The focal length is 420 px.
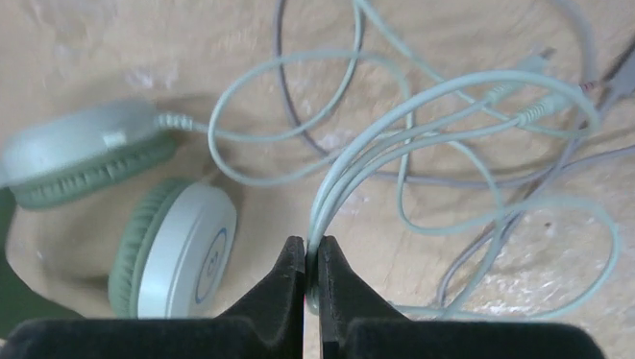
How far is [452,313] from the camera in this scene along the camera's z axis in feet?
0.947

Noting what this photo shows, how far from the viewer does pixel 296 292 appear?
9.5cm

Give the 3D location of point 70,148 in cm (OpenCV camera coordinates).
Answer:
(-14.8, -1.9, 24.9)

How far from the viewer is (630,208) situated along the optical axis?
259 mm

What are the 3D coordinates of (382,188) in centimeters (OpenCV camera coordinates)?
(4.5, 0.7, 29.0)

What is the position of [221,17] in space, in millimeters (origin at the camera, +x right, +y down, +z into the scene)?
(-68, -114, 301)

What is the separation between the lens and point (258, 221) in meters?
0.311

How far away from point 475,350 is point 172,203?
0.759ft

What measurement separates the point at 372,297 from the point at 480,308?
230mm

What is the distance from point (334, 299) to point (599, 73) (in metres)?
0.255

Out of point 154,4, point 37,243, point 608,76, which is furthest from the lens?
point 37,243

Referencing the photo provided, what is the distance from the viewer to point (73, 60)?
32.9cm

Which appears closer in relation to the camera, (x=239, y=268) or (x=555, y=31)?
(x=555, y=31)

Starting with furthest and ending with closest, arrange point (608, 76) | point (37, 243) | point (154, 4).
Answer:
1. point (37, 243)
2. point (154, 4)
3. point (608, 76)

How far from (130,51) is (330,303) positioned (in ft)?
0.985

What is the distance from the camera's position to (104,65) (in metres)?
0.324

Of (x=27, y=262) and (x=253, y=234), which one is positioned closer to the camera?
(x=253, y=234)

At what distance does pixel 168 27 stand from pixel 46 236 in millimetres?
207

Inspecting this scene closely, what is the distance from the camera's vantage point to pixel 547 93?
0.859ft

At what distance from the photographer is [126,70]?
320 millimetres

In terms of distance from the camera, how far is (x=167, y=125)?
0.300 metres

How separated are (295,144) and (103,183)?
0.420 feet

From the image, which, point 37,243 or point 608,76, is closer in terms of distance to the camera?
point 608,76
